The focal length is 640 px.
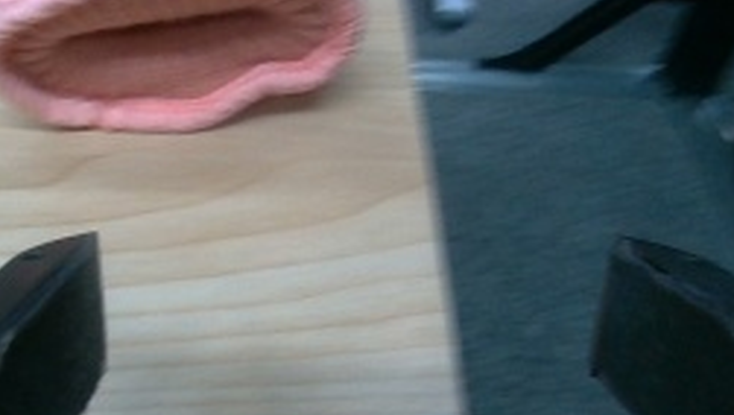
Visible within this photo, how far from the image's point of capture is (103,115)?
0.173m

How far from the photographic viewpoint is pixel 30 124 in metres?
0.176

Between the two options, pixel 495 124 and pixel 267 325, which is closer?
pixel 267 325

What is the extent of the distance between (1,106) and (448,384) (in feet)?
0.495

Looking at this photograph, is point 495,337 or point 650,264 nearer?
point 650,264

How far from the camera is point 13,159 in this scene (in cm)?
16.6

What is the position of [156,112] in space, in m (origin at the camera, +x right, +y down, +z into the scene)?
(-0.059, -0.027, 0.174)

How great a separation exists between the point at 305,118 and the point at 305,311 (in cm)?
6.8

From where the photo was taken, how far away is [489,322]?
87.0 centimetres

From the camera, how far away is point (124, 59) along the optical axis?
0.165 meters

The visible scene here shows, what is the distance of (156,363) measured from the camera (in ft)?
0.417

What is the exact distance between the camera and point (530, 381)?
2.667ft

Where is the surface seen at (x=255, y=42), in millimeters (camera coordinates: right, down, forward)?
(-31, -45, 172)

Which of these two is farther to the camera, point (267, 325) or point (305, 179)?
point (305, 179)

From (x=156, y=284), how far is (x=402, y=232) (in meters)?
0.061

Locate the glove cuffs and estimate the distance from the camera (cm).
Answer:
[165,24], 16.4 cm

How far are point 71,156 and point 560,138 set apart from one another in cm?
107.0

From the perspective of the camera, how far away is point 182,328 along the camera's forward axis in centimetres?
13.3
